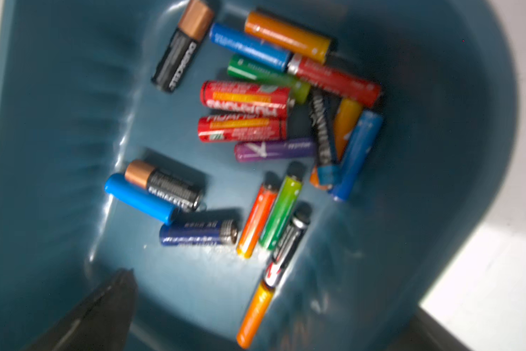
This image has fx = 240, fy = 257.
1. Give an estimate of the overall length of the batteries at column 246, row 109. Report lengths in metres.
Roughly 0.050 m.
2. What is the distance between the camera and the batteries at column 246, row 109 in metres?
Roughly 0.125 m.
